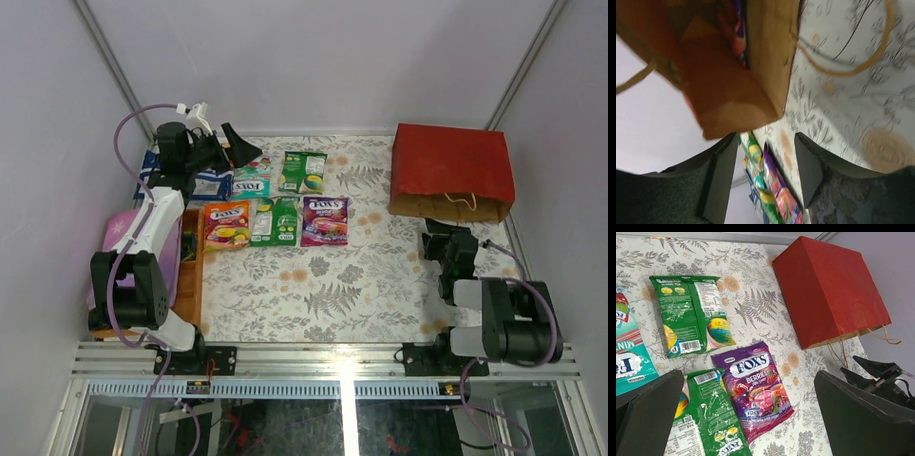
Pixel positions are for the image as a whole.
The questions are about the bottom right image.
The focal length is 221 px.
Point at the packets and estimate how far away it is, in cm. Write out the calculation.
Position in the image: (752, 433)
Edges: (738, 348), (772, 428)
Size in pixels = √((772 - 738)² + (428 - 348)²) = 87 px
Actual size ≈ 17.4 cm
Distance = focal length · actual size / size in pixels = 221 · 17.4 / 87 = 44.2 cm
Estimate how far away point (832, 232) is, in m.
0.819
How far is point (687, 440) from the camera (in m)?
0.320
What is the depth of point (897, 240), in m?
0.704
